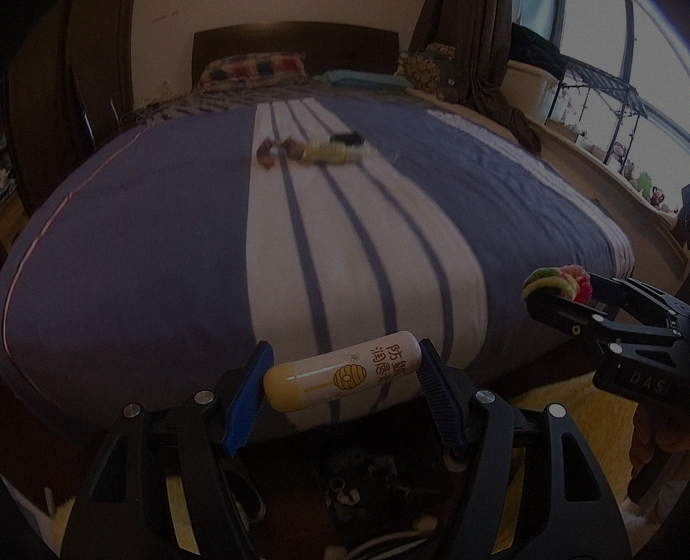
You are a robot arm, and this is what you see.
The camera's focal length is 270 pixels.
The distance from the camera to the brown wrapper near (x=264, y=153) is 342 mm.
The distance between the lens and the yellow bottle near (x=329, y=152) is 340 mm.
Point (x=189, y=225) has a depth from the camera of 231 mm.
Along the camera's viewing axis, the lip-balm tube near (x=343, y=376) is 97 mm out.
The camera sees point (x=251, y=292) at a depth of 186 mm.
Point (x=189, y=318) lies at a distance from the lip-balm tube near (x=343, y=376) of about 135 mm.
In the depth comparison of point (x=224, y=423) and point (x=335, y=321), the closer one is point (x=224, y=423).
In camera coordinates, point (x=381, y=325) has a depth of 197 mm.
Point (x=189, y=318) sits 170 mm from the camera.
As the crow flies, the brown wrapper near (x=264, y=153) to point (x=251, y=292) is 249 mm.
